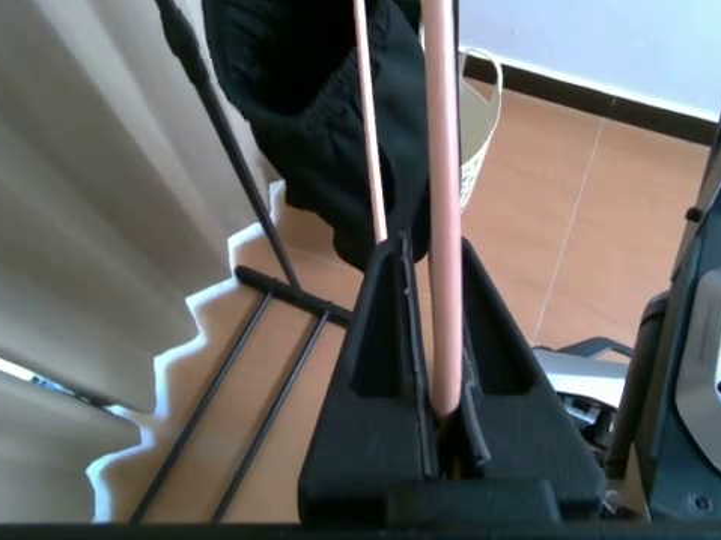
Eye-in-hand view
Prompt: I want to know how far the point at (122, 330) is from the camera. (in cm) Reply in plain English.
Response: From the lens, the point at (122, 330) is about 106.2 cm away.

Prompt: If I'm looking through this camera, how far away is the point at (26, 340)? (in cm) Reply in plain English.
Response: The distance between the lens and the point at (26, 340) is 78.9 cm.

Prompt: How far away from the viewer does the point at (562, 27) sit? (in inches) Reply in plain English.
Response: The point at (562, 27) is at a depth of 52.9 in.

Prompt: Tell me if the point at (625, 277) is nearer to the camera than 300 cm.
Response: yes

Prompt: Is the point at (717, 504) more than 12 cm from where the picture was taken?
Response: yes

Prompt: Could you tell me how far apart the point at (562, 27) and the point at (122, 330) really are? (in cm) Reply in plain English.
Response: The point at (562, 27) and the point at (122, 330) are 136.8 cm apart.

